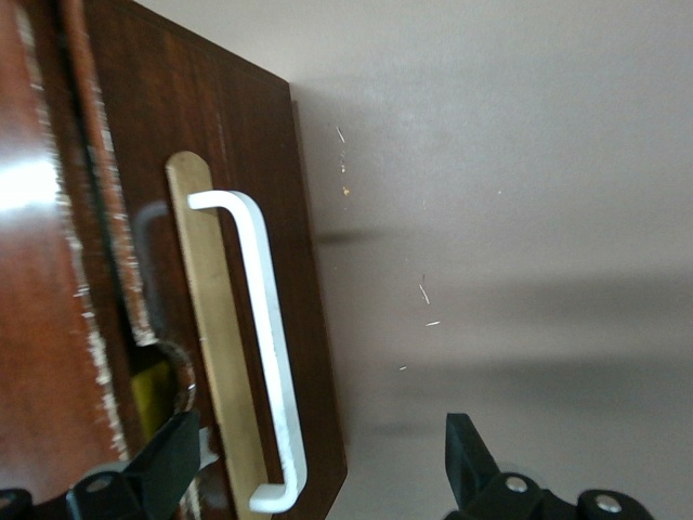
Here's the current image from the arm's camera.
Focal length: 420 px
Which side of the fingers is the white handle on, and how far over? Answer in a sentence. The sideways correction needed to align the end effector with the white handle is 2.9 cm left.
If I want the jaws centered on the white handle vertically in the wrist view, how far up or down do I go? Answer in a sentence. The tool-frame vertical offset from the gripper line to the white handle comes out to 5.8 cm down.
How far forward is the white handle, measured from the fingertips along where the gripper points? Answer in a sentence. Measured along the approach axis, the fingertips are short of the white handle by 4.0 cm.
